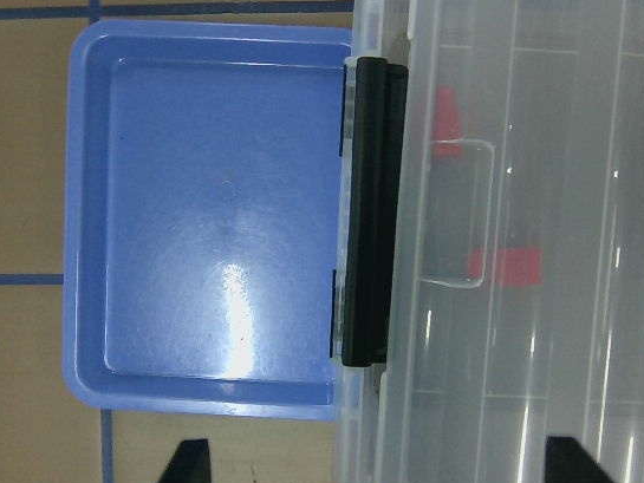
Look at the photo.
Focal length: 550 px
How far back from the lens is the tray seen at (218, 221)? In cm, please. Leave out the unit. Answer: 48.8
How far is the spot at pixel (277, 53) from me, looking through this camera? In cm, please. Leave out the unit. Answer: 46.6
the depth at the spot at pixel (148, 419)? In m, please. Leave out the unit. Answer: 0.500
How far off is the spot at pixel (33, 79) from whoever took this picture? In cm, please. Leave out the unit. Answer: 49.3
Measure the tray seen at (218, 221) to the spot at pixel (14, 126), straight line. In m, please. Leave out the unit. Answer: 0.200
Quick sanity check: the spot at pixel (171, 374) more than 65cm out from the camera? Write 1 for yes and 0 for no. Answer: 0
